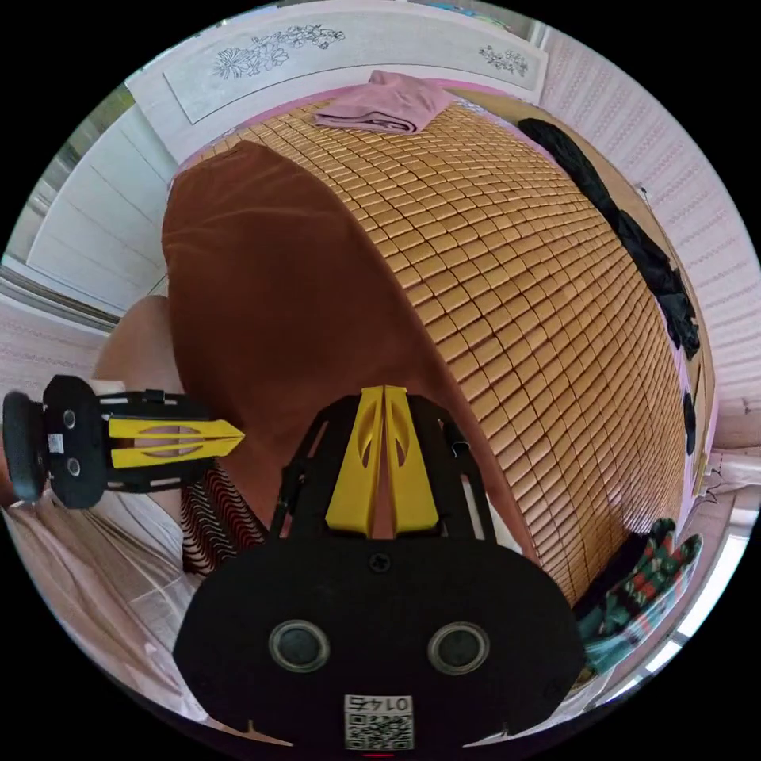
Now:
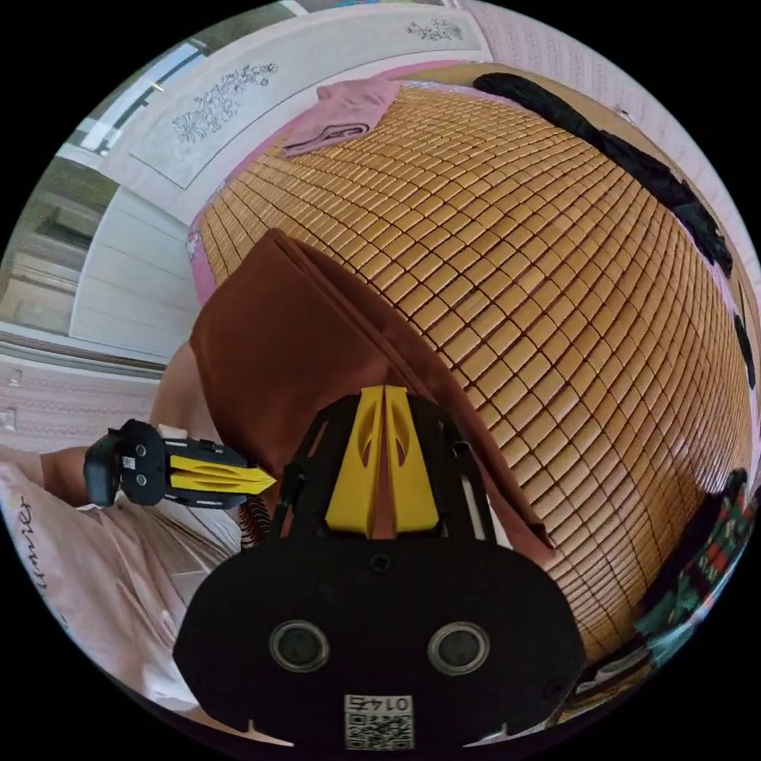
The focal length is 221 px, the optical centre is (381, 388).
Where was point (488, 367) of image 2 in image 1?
[488, 410]
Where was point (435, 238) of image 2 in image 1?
[464, 269]
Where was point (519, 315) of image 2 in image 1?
[521, 367]
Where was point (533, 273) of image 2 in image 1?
[539, 332]
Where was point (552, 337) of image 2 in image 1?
[542, 392]
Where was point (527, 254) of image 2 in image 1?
[538, 313]
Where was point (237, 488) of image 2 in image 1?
moved
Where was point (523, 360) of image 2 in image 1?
[516, 408]
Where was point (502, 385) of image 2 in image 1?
[496, 428]
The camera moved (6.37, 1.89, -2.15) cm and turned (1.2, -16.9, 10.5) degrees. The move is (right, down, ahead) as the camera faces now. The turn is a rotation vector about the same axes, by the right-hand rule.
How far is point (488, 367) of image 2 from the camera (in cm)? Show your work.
In image 1: (488, 410)
Lens distortion: too large to triangulate
Depth by eye ≈ 17.9 cm
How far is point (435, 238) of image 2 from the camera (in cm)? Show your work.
In image 1: (464, 269)
Lens distortion: too large to triangulate
Depth by eye ≈ 19.9 cm
